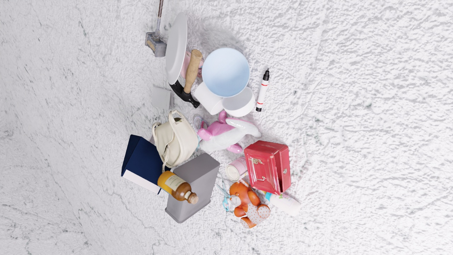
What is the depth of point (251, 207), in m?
1.128
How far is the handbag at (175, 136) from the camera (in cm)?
116.0
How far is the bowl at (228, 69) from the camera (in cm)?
101.2
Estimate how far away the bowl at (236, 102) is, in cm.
102.8
